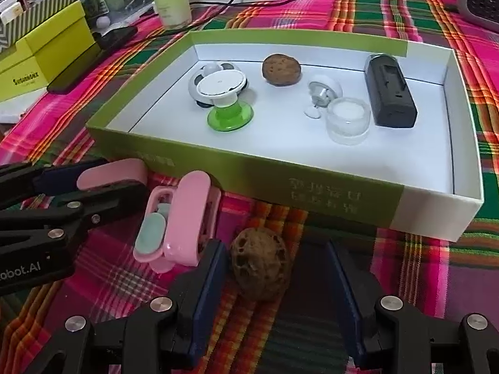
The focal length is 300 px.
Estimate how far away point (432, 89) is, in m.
0.203
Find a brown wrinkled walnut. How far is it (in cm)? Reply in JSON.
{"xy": [261, 264], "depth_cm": 11.6}
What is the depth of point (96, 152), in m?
0.214
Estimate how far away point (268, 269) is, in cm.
11.6
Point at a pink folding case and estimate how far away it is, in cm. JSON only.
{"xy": [179, 230], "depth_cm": 13.0}
